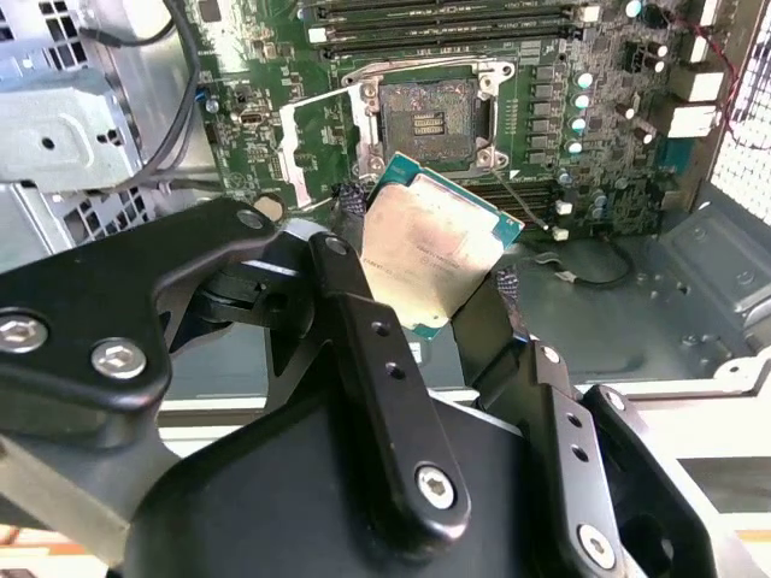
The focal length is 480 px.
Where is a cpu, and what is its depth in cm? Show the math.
Position in the image: (436, 247)
Endpoints: (364, 216), (480, 284)
Size in pixels = sqrt((480 - 364)^2 + (284 - 216)^2) = 134 px
Actual size ≈ 4.1 cm
Depth = focal length * actual size / size in pixels = 480 * 4.1 / 134 = 14.7 cm
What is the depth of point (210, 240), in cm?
9.1
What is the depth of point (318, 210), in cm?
33.7
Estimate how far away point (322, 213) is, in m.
0.34
